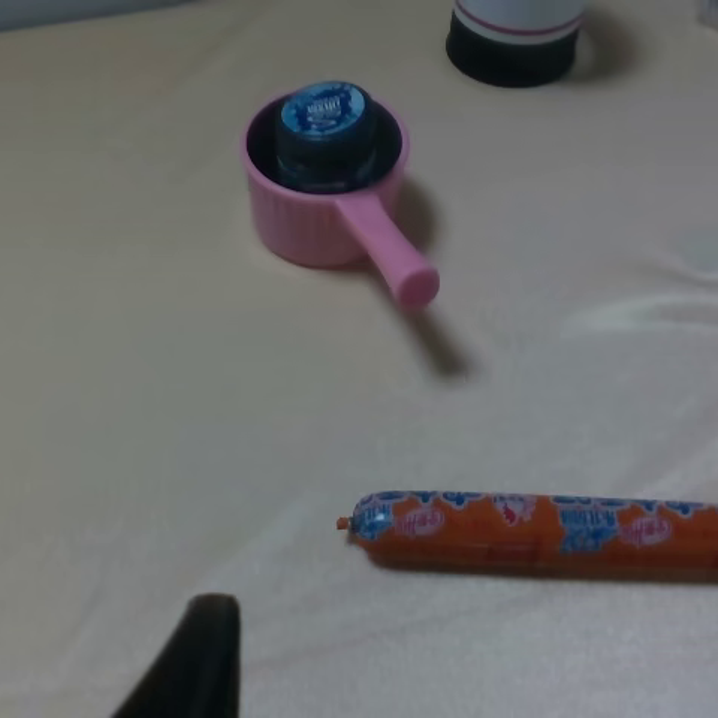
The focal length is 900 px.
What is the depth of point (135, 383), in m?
0.447
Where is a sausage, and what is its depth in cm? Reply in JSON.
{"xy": [449, 530], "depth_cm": 36.7}
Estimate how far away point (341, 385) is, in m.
0.442
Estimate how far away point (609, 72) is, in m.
0.572
